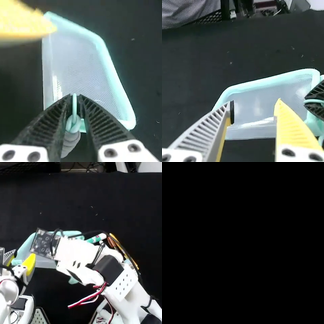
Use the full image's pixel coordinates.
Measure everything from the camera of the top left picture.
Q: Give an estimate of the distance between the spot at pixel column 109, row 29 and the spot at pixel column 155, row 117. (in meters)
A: around 0.214 m
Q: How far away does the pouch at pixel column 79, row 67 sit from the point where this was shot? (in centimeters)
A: around 25.7 cm
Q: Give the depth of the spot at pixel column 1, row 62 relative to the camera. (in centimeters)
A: around 26.5 cm
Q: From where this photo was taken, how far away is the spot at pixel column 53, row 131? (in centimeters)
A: around 9.2 cm
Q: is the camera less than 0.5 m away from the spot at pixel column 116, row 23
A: yes
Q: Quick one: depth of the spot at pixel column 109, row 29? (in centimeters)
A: around 32.3 cm
